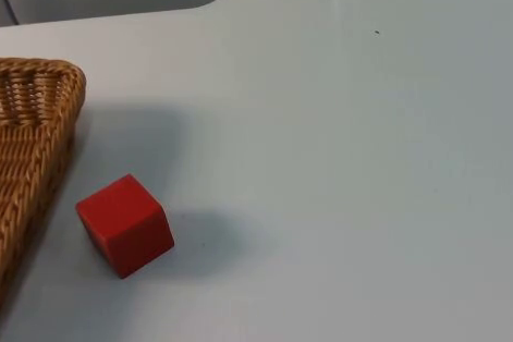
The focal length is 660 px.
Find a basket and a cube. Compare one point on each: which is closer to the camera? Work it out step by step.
Basket: at (26, 100), depth ≈ 63.2 cm
Cube: at (125, 222), depth ≈ 49.6 cm
Depths: 49.6 < 63.2
Answer: cube
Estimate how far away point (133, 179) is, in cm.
52.7
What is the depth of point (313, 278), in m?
0.512
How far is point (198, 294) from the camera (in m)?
0.508
